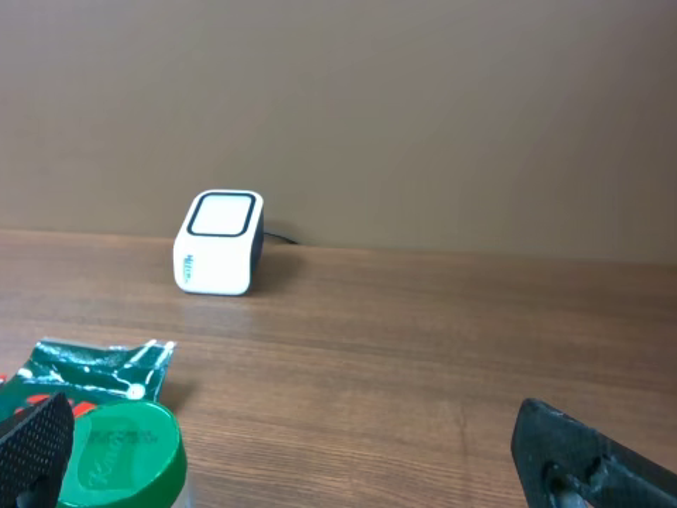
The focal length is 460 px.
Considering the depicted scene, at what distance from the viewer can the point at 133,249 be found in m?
0.62

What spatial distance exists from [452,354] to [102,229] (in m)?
0.54

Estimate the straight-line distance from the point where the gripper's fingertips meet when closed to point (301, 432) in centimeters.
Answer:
26.5

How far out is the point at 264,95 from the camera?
0.57 metres

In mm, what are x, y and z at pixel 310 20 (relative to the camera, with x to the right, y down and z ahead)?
(-33, -271, 528)

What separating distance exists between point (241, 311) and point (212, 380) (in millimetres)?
113

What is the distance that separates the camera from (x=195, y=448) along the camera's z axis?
319mm

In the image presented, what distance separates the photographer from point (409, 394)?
1.258 ft

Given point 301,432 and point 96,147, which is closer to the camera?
point 301,432

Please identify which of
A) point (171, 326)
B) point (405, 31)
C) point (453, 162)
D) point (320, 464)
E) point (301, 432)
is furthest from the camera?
point (453, 162)

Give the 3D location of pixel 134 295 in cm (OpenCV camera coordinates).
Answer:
(-23.5, 4.8, 50.7)

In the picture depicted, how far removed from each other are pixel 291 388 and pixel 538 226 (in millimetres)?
406

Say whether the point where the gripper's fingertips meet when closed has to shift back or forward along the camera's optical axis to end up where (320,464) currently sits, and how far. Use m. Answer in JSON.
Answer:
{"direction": "forward", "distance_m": 0.218}

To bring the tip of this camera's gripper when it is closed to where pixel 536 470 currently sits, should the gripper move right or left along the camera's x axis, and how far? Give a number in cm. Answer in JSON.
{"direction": "right", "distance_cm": 4.7}

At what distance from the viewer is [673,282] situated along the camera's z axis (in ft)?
1.90

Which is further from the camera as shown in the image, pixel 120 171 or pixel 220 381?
pixel 120 171

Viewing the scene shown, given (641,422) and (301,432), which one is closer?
(301,432)

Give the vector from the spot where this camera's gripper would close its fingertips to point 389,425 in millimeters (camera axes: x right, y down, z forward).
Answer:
(48, 95, 257)

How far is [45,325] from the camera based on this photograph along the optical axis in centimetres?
44.7

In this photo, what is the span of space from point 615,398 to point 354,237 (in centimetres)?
35.2

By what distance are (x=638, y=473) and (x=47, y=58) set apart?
0.72 m

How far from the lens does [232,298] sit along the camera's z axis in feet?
1.68

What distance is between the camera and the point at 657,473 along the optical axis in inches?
2.69

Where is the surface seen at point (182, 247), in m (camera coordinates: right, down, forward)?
(-0.176, -0.007, 0.502)

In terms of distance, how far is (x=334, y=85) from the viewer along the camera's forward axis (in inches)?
21.96

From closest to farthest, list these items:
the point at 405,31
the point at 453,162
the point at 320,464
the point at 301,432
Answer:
1. the point at 320,464
2. the point at 301,432
3. the point at 405,31
4. the point at 453,162

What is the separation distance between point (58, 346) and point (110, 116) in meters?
0.35
